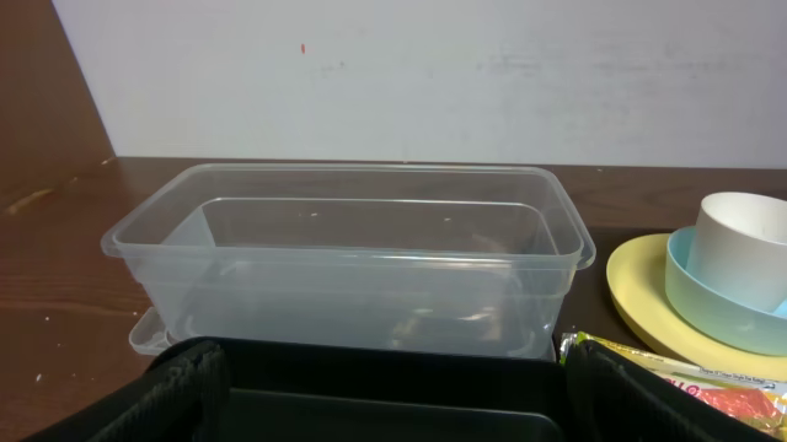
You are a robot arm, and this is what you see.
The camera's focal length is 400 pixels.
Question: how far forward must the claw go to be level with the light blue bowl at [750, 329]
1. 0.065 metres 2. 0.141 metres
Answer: 2. 0.141 metres

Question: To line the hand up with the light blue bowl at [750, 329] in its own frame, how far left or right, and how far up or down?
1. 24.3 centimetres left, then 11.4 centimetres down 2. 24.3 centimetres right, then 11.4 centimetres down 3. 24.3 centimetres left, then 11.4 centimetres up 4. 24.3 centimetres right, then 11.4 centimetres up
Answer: 2. 24.3 centimetres right, then 11.4 centimetres down

